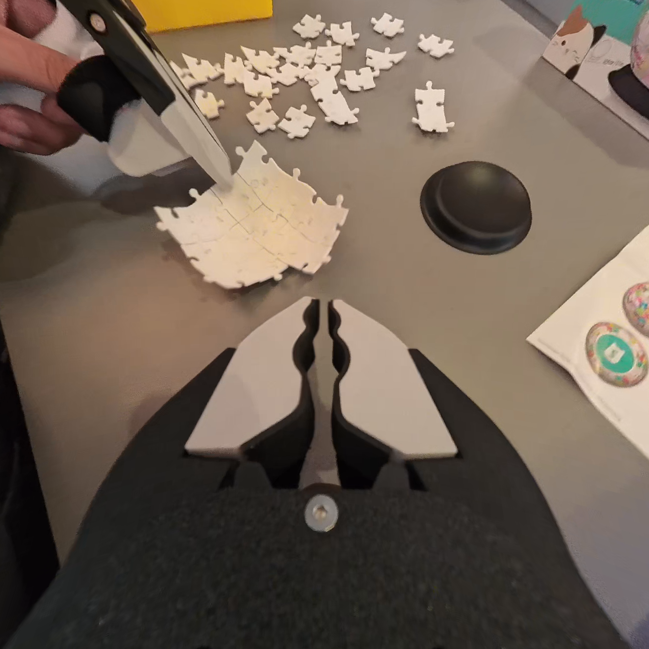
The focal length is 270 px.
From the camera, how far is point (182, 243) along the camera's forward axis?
0.186 metres

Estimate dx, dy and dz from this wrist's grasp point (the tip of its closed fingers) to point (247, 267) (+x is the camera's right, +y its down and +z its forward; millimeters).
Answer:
(-53, -30, 49)

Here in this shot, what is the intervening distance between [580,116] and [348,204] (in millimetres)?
252

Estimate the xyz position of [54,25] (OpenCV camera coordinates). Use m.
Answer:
(-0.149, -0.164, 0.150)

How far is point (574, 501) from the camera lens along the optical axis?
0.533 ft

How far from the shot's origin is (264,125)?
0.249 m

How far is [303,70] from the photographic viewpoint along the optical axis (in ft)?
0.895

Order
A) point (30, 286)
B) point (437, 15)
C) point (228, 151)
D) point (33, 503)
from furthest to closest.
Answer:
point (437, 15), point (228, 151), point (30, 286), point (33, 503)

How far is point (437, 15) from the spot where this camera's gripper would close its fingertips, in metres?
0.402

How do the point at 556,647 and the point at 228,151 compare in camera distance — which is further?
the point at 228,151

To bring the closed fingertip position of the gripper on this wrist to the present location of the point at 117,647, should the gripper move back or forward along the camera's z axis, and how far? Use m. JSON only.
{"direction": "back", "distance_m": 0.107}

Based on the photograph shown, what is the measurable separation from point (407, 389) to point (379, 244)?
0.531 feet

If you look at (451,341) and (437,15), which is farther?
(437,15)

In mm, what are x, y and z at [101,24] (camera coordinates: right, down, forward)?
(-107, -143, 130)

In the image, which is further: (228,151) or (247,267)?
(228,151)

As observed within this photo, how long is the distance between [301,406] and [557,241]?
0.260m

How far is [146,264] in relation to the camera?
8.16 inches

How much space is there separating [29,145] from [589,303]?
396 millimetres

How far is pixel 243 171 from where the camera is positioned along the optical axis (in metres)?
0.199

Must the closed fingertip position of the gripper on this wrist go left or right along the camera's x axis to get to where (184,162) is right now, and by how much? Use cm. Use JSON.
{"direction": "left", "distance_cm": 10.5}

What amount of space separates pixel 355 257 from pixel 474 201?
10.5 centimetres

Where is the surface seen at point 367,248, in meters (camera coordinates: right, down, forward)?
(0.034, -0.060, 0.216)

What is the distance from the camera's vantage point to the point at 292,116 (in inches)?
9.99

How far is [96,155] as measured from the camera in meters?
0.238

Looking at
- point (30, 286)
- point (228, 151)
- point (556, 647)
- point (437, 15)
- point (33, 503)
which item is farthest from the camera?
point (437, 15)

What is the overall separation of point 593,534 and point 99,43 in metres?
0.373

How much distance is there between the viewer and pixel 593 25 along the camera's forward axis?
24.9cm
